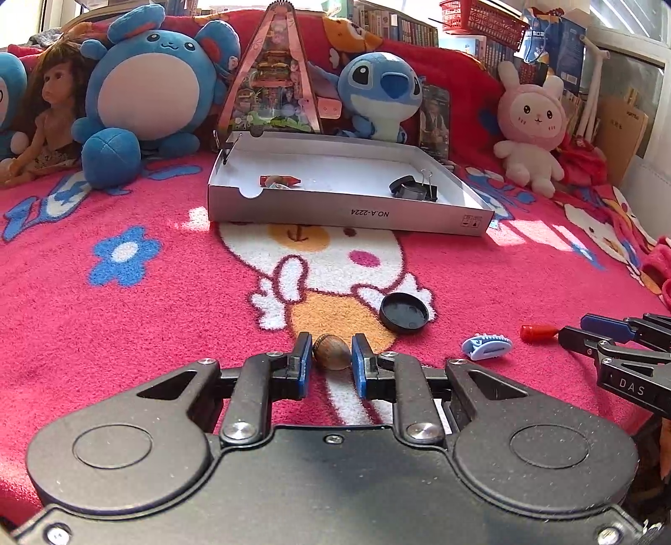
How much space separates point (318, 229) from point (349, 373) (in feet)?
0.502

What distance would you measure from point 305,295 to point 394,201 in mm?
133

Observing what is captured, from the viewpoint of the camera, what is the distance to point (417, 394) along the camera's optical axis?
0.247 feet

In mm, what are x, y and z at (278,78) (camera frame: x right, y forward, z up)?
(-83, 410, 282)

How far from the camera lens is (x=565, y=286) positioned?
279 mm

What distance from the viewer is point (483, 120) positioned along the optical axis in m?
0.599

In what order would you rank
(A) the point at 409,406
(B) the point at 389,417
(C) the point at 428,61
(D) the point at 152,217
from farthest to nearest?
(C) the point at 428,61 > (D) the point at 152,217 > (B) the point at 389,417 > (A) the point at 409,406

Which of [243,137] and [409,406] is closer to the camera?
[409,406]

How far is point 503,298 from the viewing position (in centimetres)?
25.1

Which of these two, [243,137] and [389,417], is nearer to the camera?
[389,417]

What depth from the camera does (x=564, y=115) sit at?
490mm

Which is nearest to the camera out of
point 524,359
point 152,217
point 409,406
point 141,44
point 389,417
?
point 409,406

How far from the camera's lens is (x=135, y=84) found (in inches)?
11.74

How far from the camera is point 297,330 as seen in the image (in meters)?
0.186

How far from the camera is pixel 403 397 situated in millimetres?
75

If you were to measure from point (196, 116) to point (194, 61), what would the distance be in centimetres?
8.4

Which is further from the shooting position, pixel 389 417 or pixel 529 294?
pixel 529 294

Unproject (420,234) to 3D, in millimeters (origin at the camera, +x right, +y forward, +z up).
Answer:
(90, 315, 31)

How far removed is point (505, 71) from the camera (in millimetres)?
546

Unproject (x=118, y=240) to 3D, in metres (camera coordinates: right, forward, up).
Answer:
(-0.184, 0.222, 0.020)

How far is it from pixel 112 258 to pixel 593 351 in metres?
0.377

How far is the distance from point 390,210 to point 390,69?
0.281 metres
